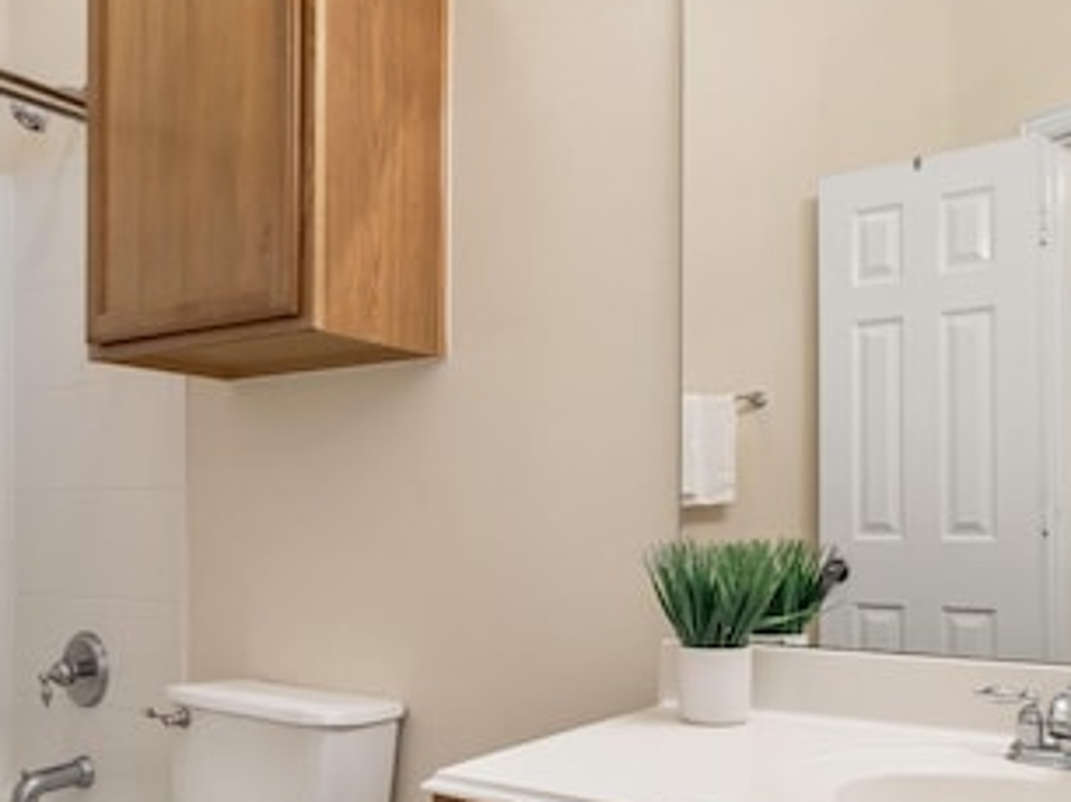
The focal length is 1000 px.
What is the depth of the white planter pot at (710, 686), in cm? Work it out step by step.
Endpoints: (715, 647), (715, 726)
Physical size ≈ 10.6 cm
Size in pixels = 726 - 647 = 79 px
Distance from the camera = focal length · physical size / size in pixels = 1000 · 10.6 / 79 = 134.2 cm
